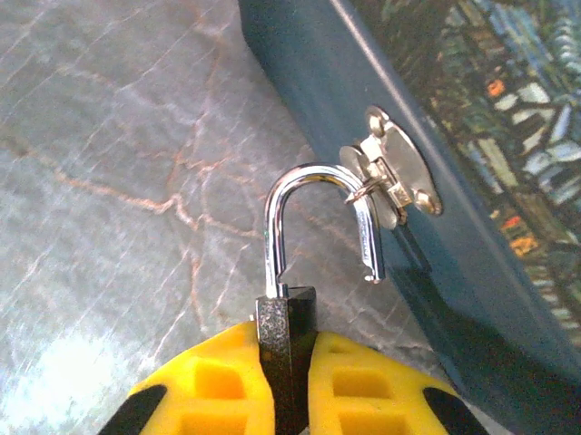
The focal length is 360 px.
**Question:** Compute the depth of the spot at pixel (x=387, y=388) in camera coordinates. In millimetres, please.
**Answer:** about 65 millimetres

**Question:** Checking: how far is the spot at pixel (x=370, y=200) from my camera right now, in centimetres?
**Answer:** about 8.2 centimetres

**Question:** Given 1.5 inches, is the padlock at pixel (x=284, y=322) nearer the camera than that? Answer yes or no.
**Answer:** no

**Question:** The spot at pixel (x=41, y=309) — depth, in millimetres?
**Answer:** about 116 millimetres

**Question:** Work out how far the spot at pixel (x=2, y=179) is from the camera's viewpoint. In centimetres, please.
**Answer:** about 12.1 centimetres

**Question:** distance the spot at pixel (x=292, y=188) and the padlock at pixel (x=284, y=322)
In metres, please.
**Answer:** about 0.030 metres

